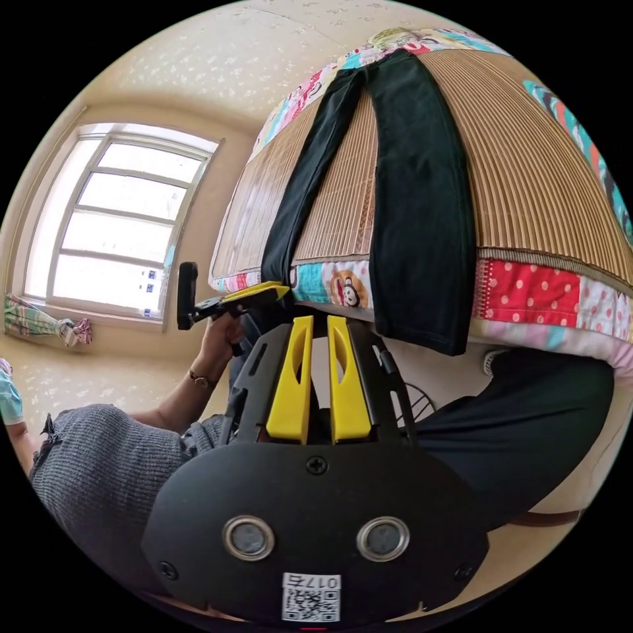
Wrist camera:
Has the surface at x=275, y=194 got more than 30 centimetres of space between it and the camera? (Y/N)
Y

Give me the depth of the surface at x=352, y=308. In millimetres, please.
roughly 246 millimetres

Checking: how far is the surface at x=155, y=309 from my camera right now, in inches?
roughly 41.7 inches

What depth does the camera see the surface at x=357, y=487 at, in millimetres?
roughly 38 millimetres

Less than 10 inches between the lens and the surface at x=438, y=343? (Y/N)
Y

